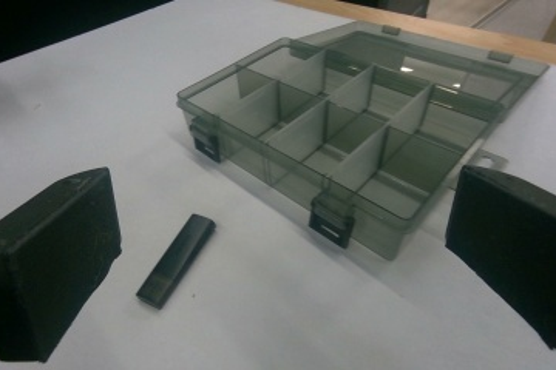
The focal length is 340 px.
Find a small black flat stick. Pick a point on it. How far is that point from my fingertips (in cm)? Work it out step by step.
Where the fingertips would meet: at (285, 204), depth ≈ 11.2 cm
Small black flat stick: at (178, 259), depth ≈ 19.5 cm
Forward = object depth − fingertip depth = 19.5 − 11.2 = 8.3 cm
Right of the fingertips ≈ -5.6 cm
Down from the fingertips ≈ 3.7 cm
Distance = √(forward² + right² + down²) = √(8.3² + (-5.6)² + 3.7²) = 10.7 cm
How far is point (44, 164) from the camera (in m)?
0.282
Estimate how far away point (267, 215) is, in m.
0.223
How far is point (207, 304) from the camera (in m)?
0.182
